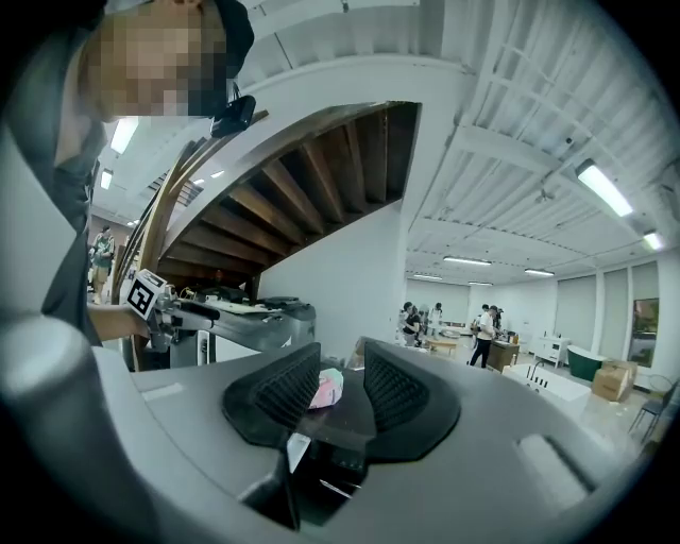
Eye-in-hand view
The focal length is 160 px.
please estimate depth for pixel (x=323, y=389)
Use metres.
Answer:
0.510 m
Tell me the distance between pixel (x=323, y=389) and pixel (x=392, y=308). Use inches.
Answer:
56.2 in
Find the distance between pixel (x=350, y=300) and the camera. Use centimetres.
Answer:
181.4 cm
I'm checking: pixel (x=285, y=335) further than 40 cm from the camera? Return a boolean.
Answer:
True
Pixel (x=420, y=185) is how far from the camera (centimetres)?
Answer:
132.2 cm
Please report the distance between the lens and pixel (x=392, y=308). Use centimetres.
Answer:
178.2 cm
